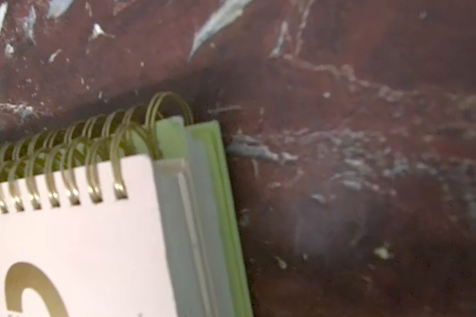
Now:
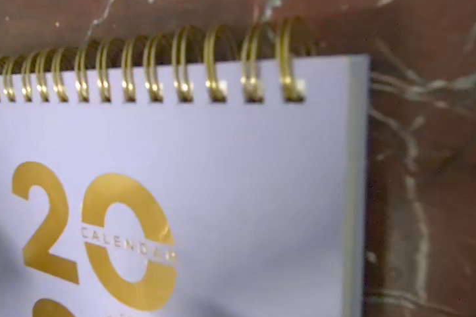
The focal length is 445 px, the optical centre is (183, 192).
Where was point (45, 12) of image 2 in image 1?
out of view
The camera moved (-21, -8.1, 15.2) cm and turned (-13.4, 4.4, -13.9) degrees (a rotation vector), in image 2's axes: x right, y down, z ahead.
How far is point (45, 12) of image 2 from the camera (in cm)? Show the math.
Match in image 1: out of view, so can't triangulate
Depth by eye: about 14.1 cm
